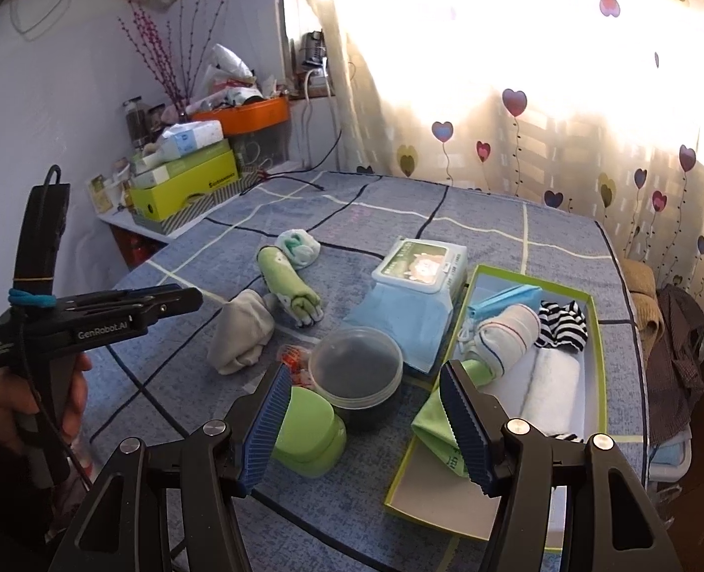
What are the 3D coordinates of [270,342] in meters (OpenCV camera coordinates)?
(-0.087, 0.060, 0.318)

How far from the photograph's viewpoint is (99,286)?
3.128ft

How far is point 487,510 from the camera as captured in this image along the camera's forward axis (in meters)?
0.163

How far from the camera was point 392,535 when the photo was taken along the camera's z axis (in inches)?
6.31

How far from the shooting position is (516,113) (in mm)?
522

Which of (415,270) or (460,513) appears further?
(415,270)

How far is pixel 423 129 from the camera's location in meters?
0.588

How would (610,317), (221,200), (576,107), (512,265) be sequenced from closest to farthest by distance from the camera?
(610,317) → (512,265) → (576,107) → (221,200)

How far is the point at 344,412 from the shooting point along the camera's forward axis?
0.691 feet

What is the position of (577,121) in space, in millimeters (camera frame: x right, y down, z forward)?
(459, -341, 434)

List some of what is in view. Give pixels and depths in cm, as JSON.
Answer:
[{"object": "green jar", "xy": [310, 434], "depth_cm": 17.7}, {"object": "lidded tub", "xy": [357, 372], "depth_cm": 21.7}, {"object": "striped sock", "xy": [563, 324], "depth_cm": 25.2}, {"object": "box", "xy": [595, 347], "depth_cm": 23.1}]

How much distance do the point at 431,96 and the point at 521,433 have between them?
0.680m

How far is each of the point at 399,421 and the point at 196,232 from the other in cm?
51.7

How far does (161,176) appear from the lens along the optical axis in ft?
1.878

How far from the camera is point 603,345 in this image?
0.839 ft

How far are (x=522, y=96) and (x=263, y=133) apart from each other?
0.698 m

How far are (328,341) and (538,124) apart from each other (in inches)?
24.29

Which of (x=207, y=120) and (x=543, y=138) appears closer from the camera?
(x=543, y=138)
